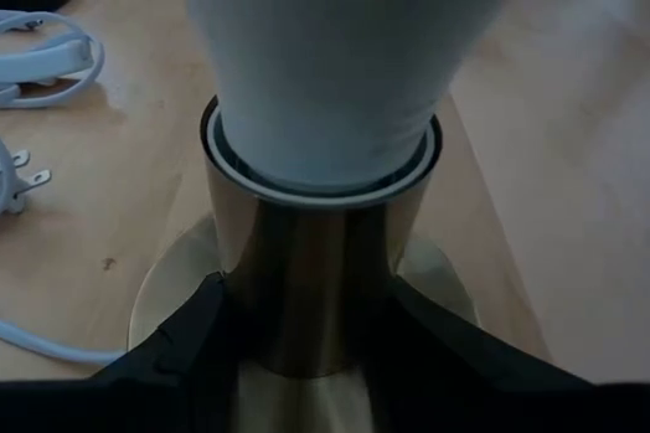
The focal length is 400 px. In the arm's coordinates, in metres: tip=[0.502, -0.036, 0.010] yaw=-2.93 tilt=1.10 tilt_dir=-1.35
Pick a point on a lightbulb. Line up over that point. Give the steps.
Lightbulb: at (330, 86)
Going straight down, the gripper lands at: (303, 325)
Offset right in the image ≈ -0.001 m
Offset up in the image ≈ -0.015 m, ignoring height (the point only appears above the landing spot because of the viewpoint)
Image right, in the arm's axes = (cos(yaw), sin(yaw)) = (cos(-2.93), sin(-2.93)) = (-0.978, -0.210)
Image up, in the arm's axes = (-sin(yaw), cos(yaw)) = (0.210, -0.978)
Move = offset right · image right + offset up · image up = -0.001 · (-0.978, -0.210) + (-0.015) · (0.210, -0.978) = (-0.002, 0.015) m
Goal = tip + move = (0.502, -0.036) + (-0.002, 0.015) = (0.500, -0.021) m
Distance to move = √((-0.002)² + 0.015²) = 0.015 m
Lined up before the move (within 0.02 m)? 0.015 < 0.02, so yes
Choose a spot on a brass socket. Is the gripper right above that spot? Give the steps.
Brass socket: at (318, 285)
Going straight down, the gripper lands at: (303, 325)
Offset right in the image ≈ 0.000 m
Offset up in the image ≈ -0.019 m, ignoring height (the point only appears above the landing spot because of the viewpoint)
Image right, in the arm's axes = (cos(yaw), sin(yaw)) = (cos(-2.93), sin(-2.93)) = (-0.978, -0.210)
Image up, in the arm's axes = (-sin(yaw), cos(yaw)) = (0.210, -0.978)
Move = offset right · image right + offset up · image up = 0.000 · (-0.978, -0.210) + (-0.019) · (0.210, -0.978) = (-0.004, 0.019) m
Goal = tip + move = (0.502, -0.036) + (-0.004, 0.019) = (0.498, -0.017) m
Distance to move = √((-0.004)² + 0.019²) = 0.019 m
Lined up (within 0.02 m)? 0.019 < 0.02, so yes
